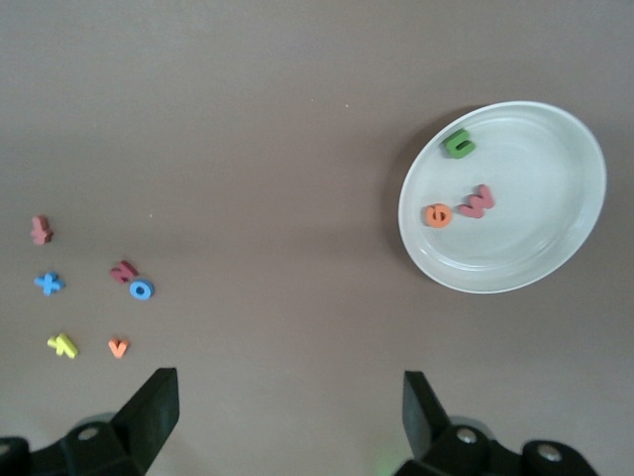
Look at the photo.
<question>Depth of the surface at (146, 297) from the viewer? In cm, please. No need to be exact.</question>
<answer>46 centimeters</answer>
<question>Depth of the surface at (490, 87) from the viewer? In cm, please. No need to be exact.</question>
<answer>35 centimeters</answer>
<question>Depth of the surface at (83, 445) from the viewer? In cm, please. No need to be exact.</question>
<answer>10 centimeters</answer>
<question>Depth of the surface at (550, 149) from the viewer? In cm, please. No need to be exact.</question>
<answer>37 centimeters</answer>
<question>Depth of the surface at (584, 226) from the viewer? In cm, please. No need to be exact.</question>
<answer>38 centimeters</answer>
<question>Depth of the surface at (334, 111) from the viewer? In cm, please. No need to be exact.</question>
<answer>37 centimeters</answer>
